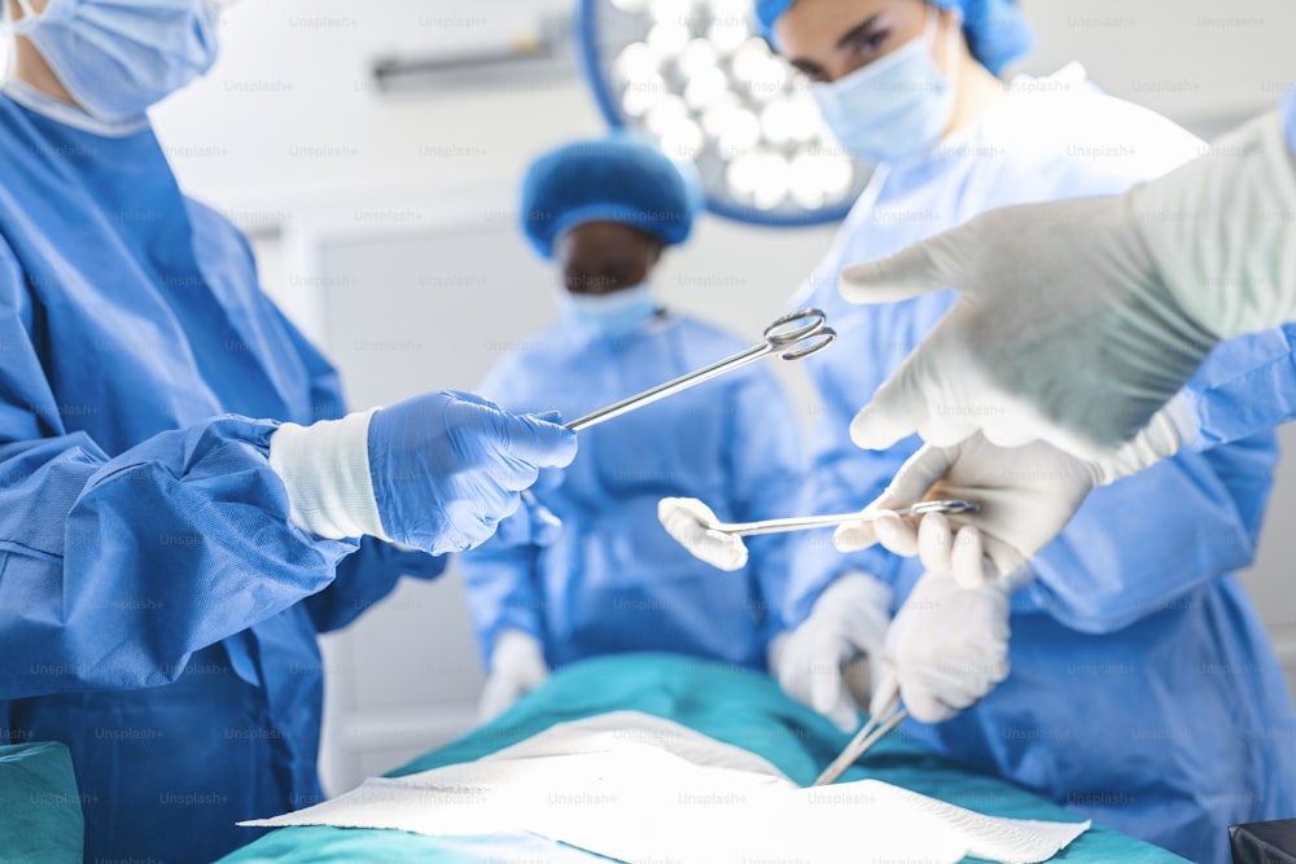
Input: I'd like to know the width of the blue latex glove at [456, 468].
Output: 11.0 cm
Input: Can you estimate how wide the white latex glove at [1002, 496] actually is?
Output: 11.2 cm
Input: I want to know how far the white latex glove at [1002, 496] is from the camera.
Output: 129.8 cm
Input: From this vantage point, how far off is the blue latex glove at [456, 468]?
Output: 116.1 cm
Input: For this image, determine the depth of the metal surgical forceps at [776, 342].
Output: 120.1 cm
